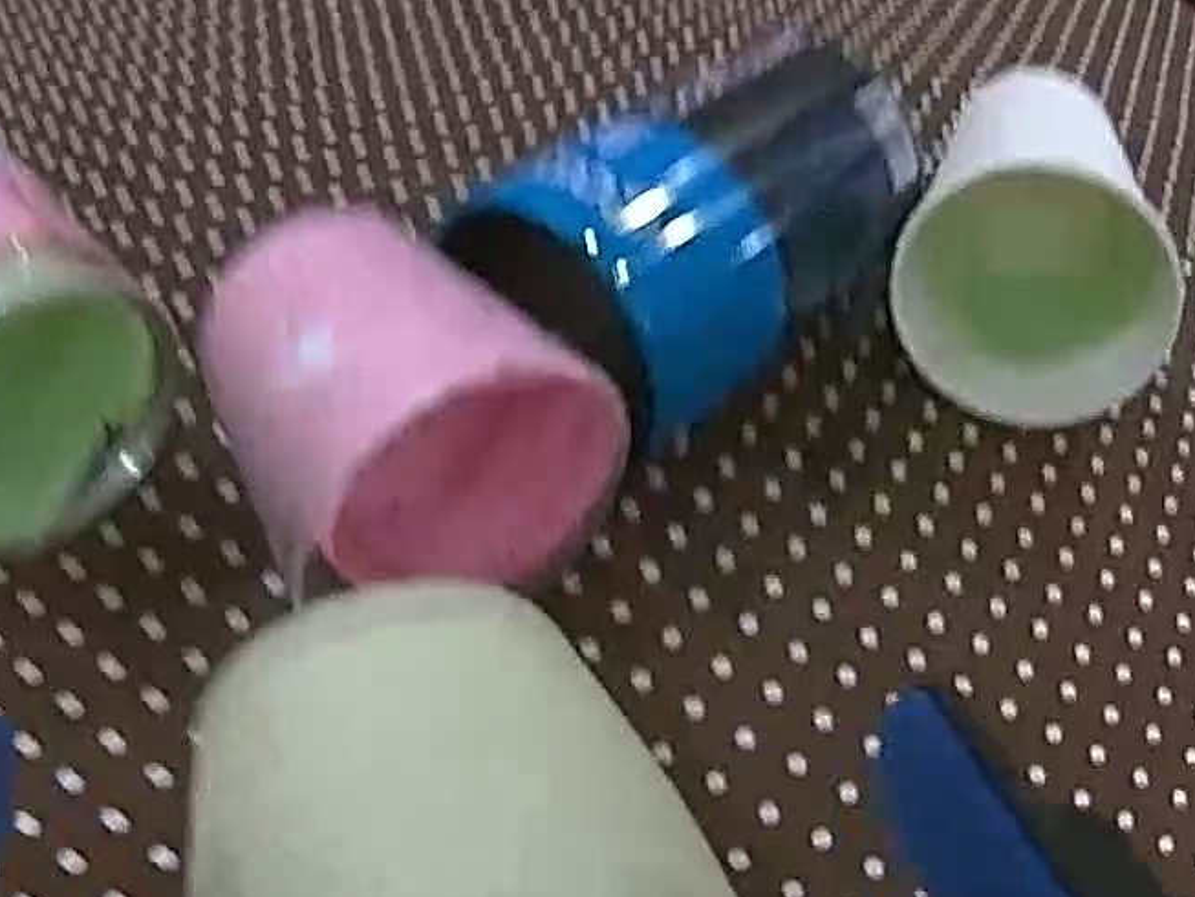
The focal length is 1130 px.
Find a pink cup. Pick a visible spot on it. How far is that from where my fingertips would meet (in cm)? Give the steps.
Where the fingertips would meet: at (435, 681), depth ≈ 13.1 cm
Pink cup: at (405, 423), depth ≈ 18.1 cm
Ahead = object depth − fingertip depth = 18.1 − 13.1 = 5.0 cm
Right of the fingertips ≈ -0.5 cm
Down from the fingertips ≈ -2.9 cm
Total distance = √(ahead² + right² + down²) = √(5.0² + (-0.5)² + (-2.9)²) = 5.8 cm
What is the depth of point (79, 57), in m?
0.364
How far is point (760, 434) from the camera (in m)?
0.263
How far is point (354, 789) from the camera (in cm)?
13.4
